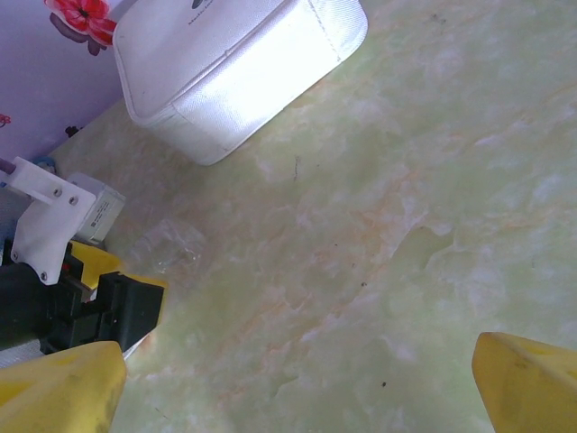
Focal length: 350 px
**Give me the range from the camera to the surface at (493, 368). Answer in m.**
The camera is 0.084 metres from the surface at (493, 368).

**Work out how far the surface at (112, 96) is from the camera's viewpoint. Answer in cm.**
The camera is 59.9 centimetres from the surface at (112, 96).

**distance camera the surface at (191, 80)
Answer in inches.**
About 12.9 inches from the camera.

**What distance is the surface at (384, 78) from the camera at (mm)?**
Depth: 333 millimetres.

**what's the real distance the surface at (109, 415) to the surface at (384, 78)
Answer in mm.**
I'd say 334 millimetres.

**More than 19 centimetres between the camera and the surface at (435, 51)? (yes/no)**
Yes.

